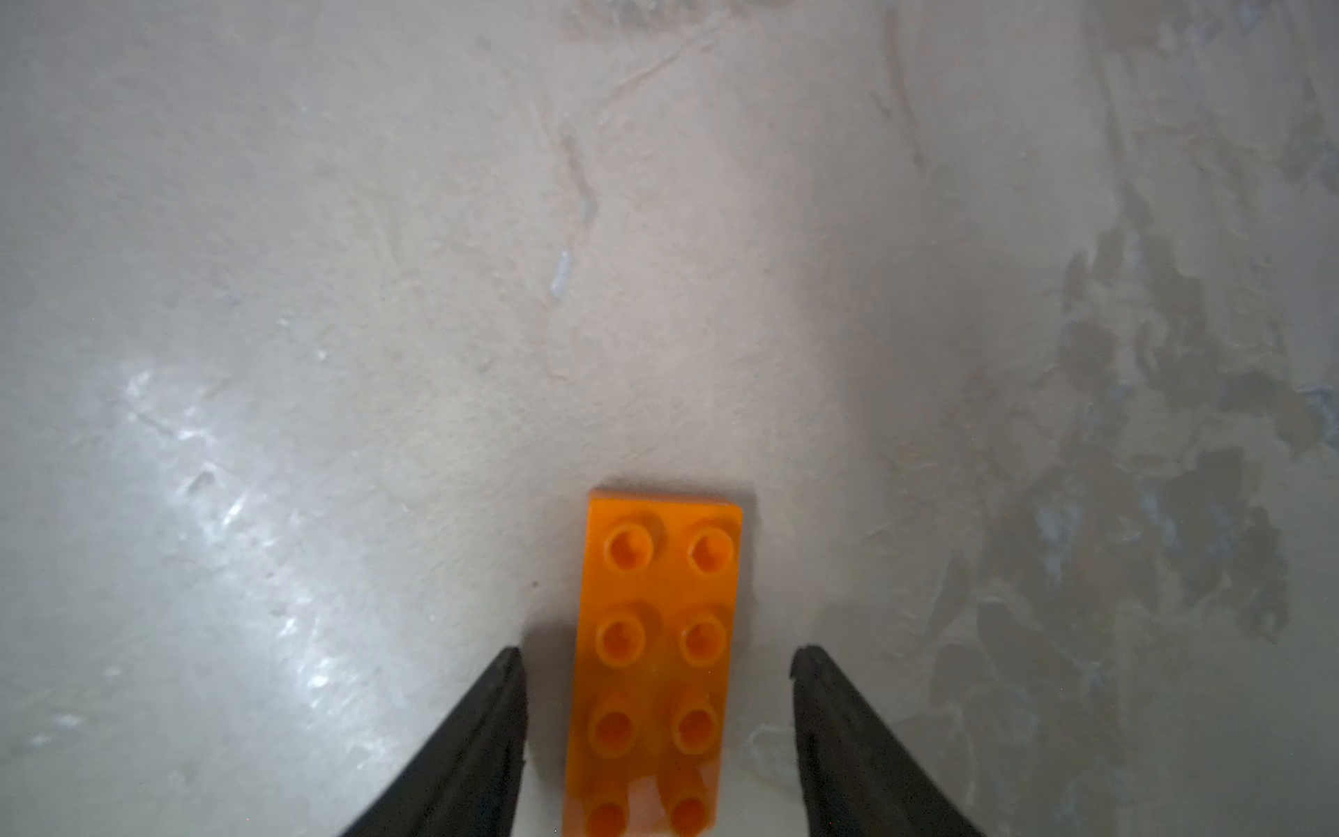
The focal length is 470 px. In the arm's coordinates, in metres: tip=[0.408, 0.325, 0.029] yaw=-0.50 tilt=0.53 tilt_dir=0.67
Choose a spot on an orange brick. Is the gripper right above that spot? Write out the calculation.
Orange brick: pixel (662, 545)
Spot straight below the gripper: (664, 683)
Error right in the image ≈ -0.002 m
Error up in the image ≈ 0.026 m
Image right, in the arm's axes = (cos(yaw), sin(yaw)) = (cos(-0.50), sin(-0.50)) = (0.878, -0.479)
Image up, in the arm's axes = (-sin(yaw), cos(yaw)) = (0.479, 0.878)
Move = error right × image right + error up × image up = -0.002 × (0.878, -0.479) + 0.026 × (0.479, 0.878) = (0.011, 0.024) m
Target = tip + move = (0.408, 0.325) + (0.011, 0.024) = (0.419, 0.349) m
Distance to move = √(0.011² + 0.024²) = 0.026 m
Lined up (within 0.02 m)? 0.026 ≥ 0.02, so no
